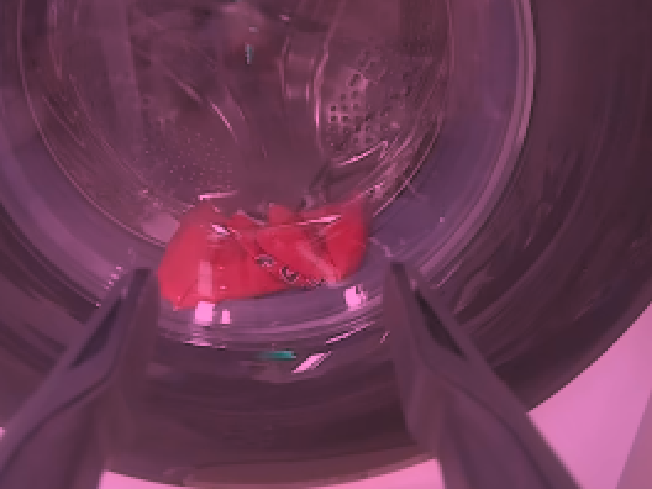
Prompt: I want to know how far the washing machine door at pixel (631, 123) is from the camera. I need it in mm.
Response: 302

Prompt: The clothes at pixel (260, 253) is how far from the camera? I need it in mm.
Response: 415

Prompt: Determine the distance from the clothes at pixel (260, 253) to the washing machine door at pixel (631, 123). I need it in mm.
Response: 244

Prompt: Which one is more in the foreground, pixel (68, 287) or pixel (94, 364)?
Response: pixel (94, 364)

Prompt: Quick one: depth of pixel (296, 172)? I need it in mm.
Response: 400

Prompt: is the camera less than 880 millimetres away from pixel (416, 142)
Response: Yep

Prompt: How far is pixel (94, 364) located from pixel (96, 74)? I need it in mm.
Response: 304

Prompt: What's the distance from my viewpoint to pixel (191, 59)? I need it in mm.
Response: 347

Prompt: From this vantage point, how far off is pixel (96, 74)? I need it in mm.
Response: 339

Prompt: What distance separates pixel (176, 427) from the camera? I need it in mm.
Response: 369

